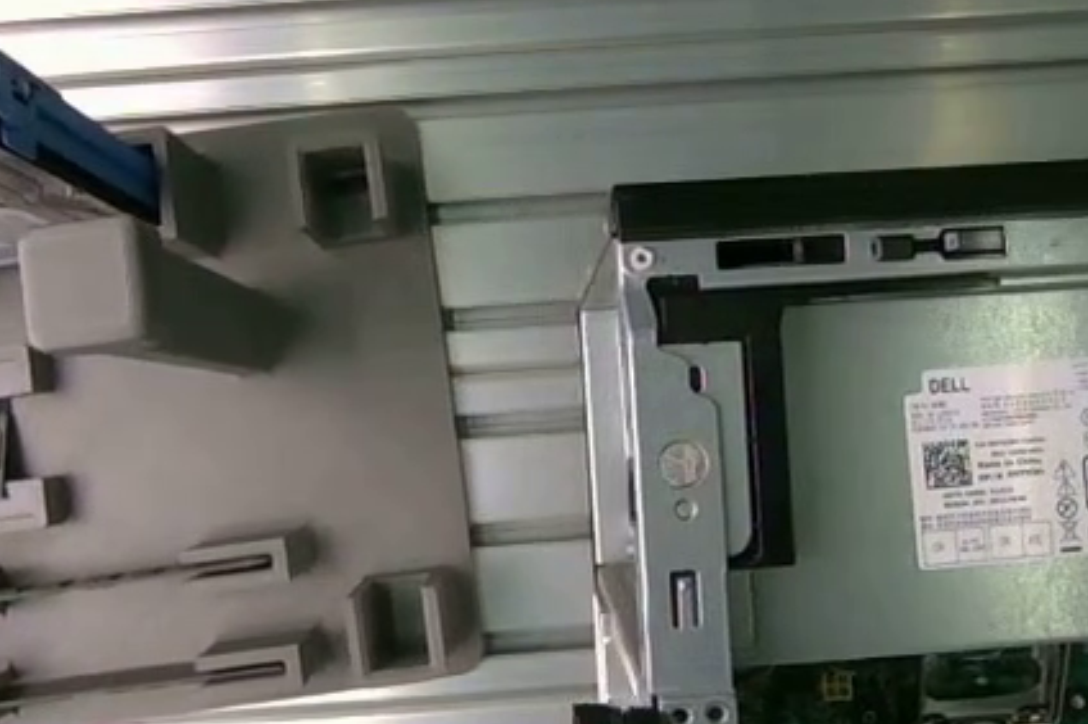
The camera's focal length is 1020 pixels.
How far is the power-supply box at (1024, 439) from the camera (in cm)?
21.9
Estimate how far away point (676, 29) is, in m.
0.38
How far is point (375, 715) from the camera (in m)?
0.37
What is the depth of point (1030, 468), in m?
0.22
